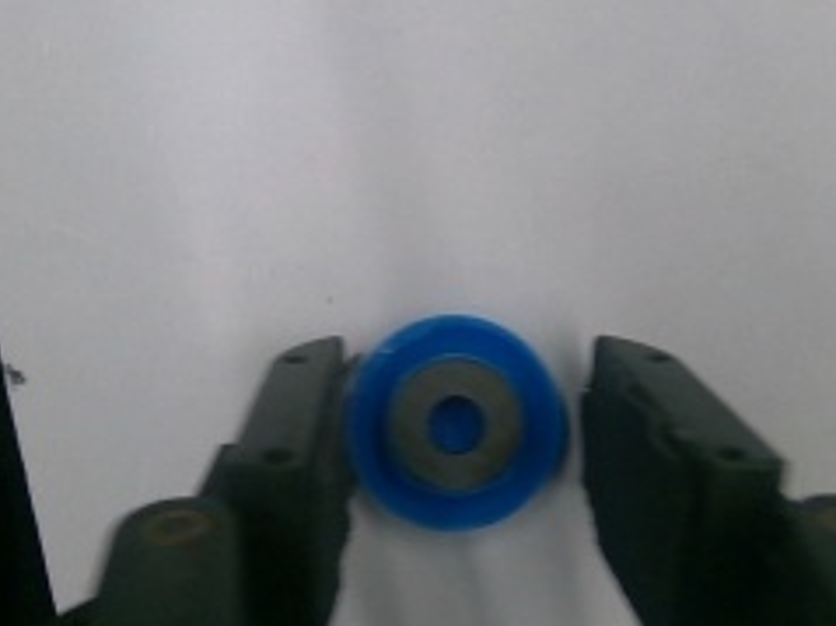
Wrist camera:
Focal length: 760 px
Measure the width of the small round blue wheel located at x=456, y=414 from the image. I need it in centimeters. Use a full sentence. The small round blue wheel located at x=456, y=414 is roughly 2.8 cm across.
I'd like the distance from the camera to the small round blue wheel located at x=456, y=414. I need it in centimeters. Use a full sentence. In this image, the depth of the small round blue wheel located at x=456, y=414 is roughly 10.6 cm.
